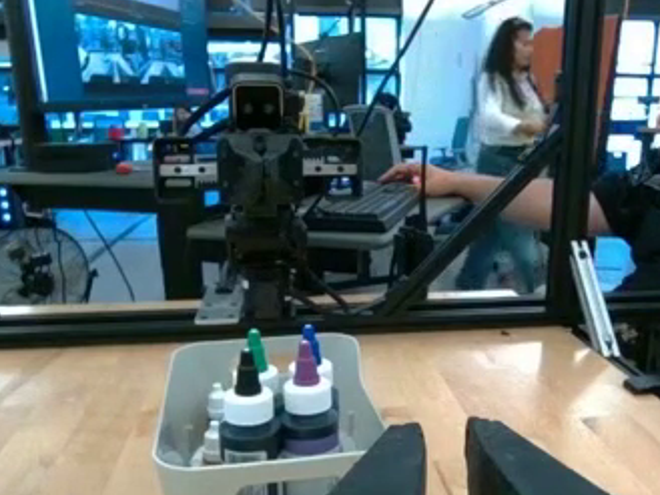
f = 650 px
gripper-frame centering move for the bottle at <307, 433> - 5.2 centimeters to the left / 13.3 centimeters down
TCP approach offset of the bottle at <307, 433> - 23.6 centimeters
